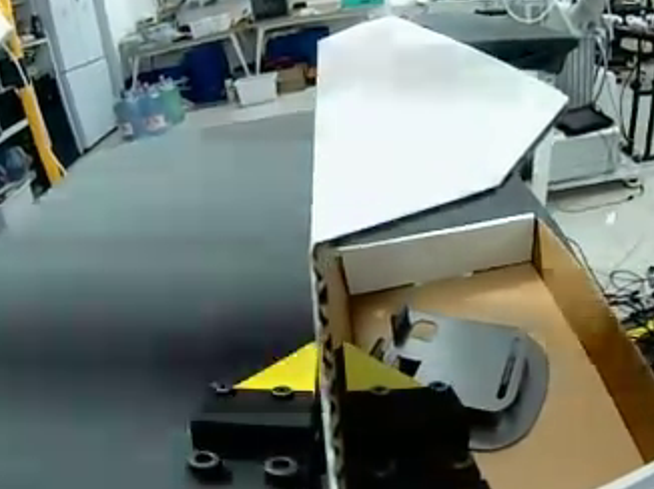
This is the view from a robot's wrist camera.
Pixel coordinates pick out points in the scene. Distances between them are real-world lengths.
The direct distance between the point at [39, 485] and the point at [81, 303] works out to eighteen centimetres.
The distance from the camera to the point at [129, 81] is four hundred seventeen centimetres.
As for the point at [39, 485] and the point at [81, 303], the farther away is the point at [81, 303].
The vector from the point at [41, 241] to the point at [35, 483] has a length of thirty-six centimetres.
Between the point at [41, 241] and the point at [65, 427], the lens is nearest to the point at [65, 427].
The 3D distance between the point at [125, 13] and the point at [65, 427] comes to five hundred sixteen centimetres.
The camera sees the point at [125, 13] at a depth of three hundred ninety-nine centimetres.
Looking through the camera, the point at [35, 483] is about eighteen centimetres away.
